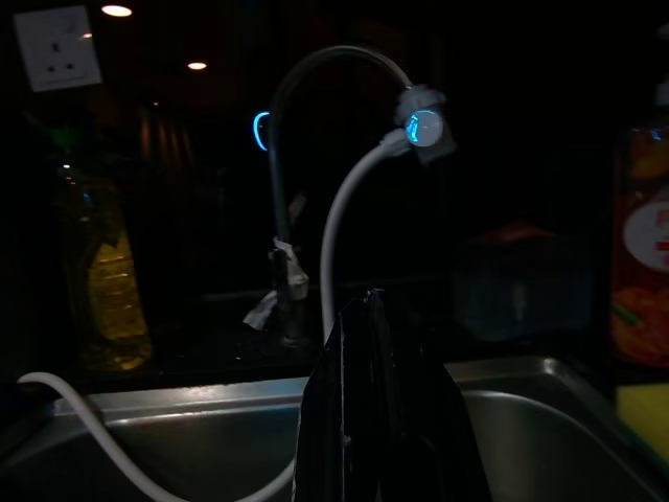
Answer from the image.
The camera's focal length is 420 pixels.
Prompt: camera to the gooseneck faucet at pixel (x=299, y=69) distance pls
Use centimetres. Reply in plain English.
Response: The distance between the lens and the gooseneck faucet at pixel (x=299, y=69) is 38.1 cm.

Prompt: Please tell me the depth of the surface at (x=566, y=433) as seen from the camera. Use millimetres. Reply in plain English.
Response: The z-distance from the camera to the surface at (x=566, y=433) is 344 mm.

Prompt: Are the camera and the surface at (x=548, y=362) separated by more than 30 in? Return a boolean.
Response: False

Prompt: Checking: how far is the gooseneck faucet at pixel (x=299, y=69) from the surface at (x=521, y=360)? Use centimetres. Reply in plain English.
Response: Measured point to point, the gooseneck faucet at pixel (x=299, y=69) and the surface at (x=521, y=360) are 35.5 cm apart.

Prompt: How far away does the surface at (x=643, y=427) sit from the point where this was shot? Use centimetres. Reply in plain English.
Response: From where the picture was taken, the surface at (x=643, y=427) is about 25.9 cm away.

